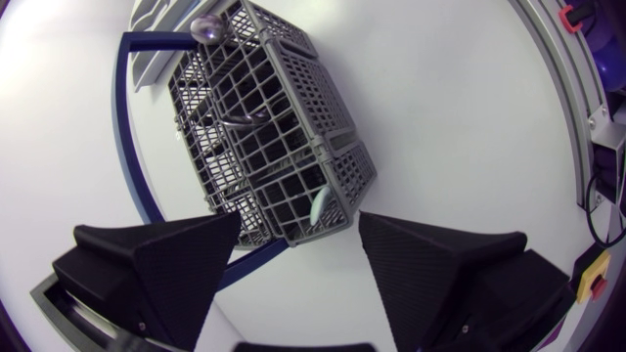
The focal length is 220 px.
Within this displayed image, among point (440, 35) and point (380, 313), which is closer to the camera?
point (440, 35)

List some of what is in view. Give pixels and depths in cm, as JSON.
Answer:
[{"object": "basket", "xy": [264, 127], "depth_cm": 17.9}]

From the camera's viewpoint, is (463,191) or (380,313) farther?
(380,313)

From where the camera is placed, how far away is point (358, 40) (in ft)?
0.748

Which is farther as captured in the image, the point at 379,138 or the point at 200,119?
the point at 379,138

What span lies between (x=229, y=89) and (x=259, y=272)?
0.361 metres

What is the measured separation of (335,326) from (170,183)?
51.1 centimetres

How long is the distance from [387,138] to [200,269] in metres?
0.226

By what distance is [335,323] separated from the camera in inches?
13.23

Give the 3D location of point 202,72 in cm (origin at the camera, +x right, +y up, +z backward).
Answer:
(-9.9, 8.5, -19.0)

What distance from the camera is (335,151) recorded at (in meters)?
0.178

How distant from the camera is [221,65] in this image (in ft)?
0.578

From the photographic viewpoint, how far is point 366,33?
0.726 feet

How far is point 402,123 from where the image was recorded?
22.6cm

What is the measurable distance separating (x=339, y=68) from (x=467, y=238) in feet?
0.782

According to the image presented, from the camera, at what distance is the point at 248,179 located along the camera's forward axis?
0.602 ft

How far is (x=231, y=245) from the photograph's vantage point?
94mm

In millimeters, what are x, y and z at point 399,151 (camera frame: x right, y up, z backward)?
(108, 9, -234)
